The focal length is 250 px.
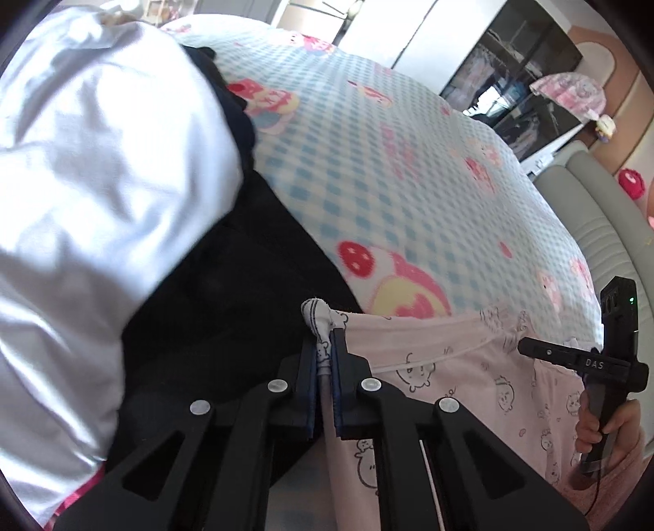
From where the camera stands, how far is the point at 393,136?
395 millimetres

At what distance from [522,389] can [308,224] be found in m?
0.28

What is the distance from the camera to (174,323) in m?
0.10

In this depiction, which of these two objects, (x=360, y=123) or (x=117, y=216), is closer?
(x=117, y=216)

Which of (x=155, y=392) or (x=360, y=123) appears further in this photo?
(x=360, y=123)

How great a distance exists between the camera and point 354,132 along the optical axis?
33.7cm

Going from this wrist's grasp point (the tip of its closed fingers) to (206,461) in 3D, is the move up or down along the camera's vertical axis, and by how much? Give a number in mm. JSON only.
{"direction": "down", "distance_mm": 19}

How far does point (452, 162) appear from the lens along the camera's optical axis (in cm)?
47.3

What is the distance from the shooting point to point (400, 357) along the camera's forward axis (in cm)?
15.3

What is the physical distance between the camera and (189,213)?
0.08m

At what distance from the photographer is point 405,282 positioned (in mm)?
203

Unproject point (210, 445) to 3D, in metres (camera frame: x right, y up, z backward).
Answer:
(-0.033, -0.052, -0.056)

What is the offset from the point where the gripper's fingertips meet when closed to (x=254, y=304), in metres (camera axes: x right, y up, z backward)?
(-0.034, 0.018, 0.004)

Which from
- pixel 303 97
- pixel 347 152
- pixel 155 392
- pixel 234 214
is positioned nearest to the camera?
pixel 155 392

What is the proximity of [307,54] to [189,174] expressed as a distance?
28.94 inches

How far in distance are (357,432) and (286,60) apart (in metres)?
0.69

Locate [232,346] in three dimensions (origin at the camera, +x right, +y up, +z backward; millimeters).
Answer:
(-40, -34, -106)

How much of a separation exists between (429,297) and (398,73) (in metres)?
0.88

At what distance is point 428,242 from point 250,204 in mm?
188

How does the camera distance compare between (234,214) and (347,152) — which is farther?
(347,152)

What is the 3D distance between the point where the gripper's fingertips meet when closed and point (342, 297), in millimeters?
36

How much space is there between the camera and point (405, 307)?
0.19m

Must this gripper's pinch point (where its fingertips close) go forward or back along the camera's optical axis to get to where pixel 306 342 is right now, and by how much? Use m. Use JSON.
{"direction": "back", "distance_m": 0.019}

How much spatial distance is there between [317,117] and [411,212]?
0.20 meters

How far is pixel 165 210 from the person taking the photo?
7.6cm

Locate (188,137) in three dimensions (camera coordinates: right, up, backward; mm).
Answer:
(-48, 48, -72)

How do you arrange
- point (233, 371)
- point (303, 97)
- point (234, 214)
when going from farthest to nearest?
point (303, 97)
point (234, 214)
point (233, 371)
